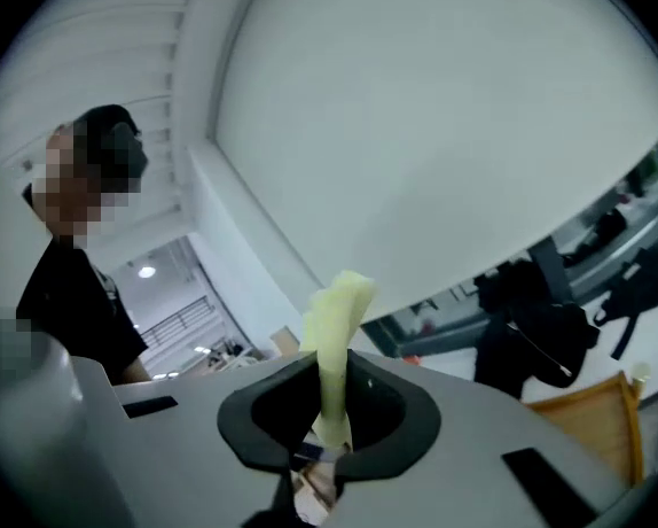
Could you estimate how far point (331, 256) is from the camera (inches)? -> 32.8 inches
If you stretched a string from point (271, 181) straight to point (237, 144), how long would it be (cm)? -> 45.5 centimetres
